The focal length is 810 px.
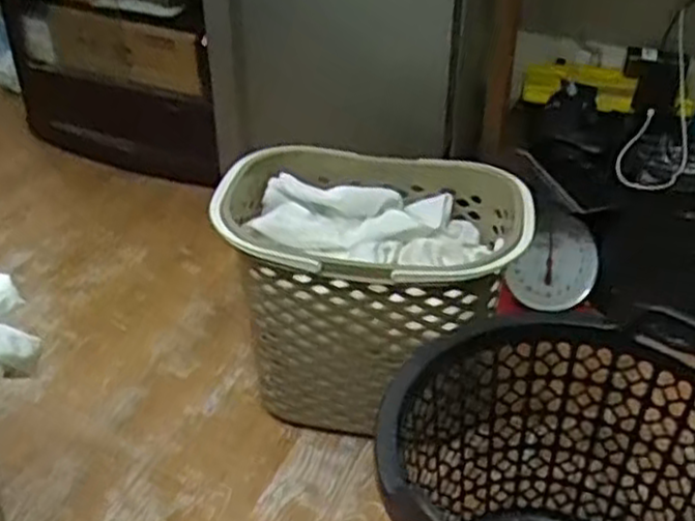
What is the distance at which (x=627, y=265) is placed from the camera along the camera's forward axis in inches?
60.90

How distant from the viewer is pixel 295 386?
50.77 inches

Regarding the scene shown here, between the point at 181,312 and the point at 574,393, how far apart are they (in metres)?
0.826

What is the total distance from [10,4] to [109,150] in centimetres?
43.2

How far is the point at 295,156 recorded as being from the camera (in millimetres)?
1360

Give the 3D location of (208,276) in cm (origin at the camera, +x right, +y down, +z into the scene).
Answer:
(-29.4, 3.3, 171.9)

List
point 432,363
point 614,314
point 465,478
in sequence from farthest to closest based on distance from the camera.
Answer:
point 614,314
point 465,478
point 432,363

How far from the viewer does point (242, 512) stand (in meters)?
1.226

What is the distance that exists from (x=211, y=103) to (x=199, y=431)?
2.610 feet

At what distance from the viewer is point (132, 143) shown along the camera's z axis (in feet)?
6.837

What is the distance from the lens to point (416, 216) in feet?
4.444

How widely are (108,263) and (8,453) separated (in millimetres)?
528

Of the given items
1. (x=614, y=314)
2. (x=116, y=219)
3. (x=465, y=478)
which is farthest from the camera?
(x=116, y=219)

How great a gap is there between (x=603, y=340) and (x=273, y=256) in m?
0.462

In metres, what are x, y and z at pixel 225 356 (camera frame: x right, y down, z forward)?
(-0.228, 0.180, 1.508)

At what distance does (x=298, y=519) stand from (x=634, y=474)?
0.493 meters

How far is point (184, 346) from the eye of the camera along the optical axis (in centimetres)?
153.3

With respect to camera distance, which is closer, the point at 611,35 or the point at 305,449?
the point at 305,449

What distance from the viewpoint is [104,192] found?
1994mm

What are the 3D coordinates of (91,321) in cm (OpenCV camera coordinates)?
(-49.0, 11.7, 156.0)

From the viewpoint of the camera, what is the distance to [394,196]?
4.429 ft

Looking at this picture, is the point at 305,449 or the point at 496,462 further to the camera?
the point at 305,449

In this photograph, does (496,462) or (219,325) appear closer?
(496,462)
